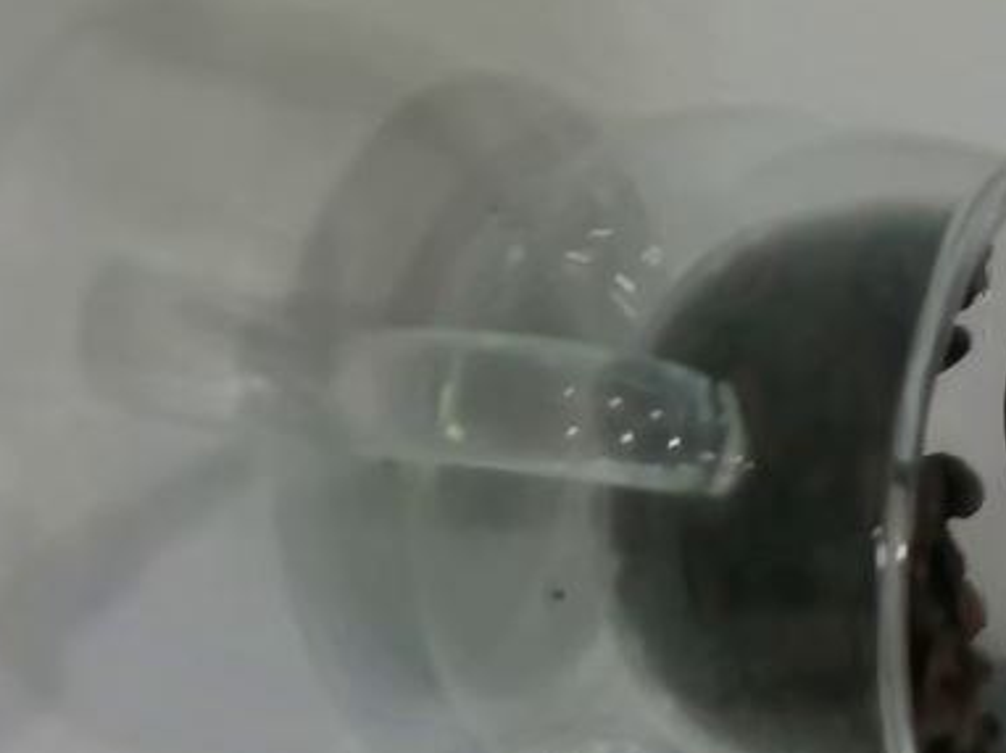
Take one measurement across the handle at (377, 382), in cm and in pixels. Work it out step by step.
True span ≈ 7.4 cm
Edges: (83, 331), (744, 447)
Span in pixels = sqrt((744 - 83)^2 + (447 - 331)^2) = 671 px
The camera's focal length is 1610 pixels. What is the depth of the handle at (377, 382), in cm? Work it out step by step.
Depth = focal length * true span / span in pixels = 1610 * 7.4 / 671 = 17.8 cm
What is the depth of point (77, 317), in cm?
17.6
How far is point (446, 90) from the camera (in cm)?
22.4
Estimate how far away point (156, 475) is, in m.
0.19
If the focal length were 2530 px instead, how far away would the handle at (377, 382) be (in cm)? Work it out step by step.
Depth = focal length * true span / span in pixels = 2530 * 7.4 / 671 = 27.9 cm
